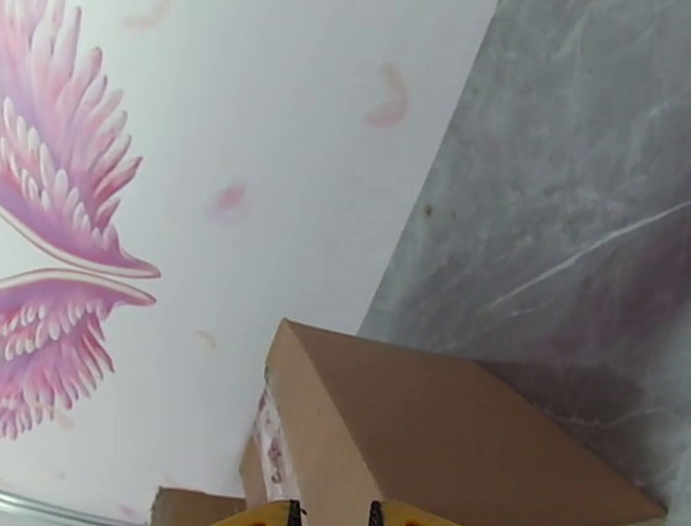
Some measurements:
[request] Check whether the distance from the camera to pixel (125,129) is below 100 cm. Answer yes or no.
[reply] yes
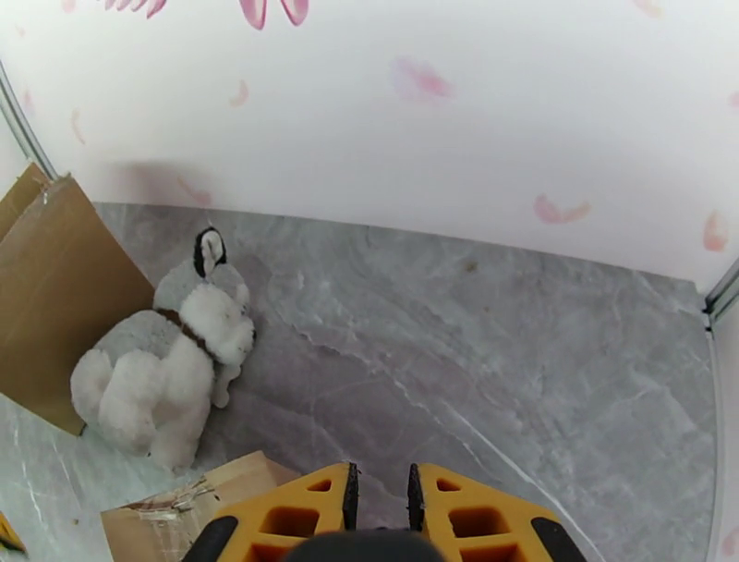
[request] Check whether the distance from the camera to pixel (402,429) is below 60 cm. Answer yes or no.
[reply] yes
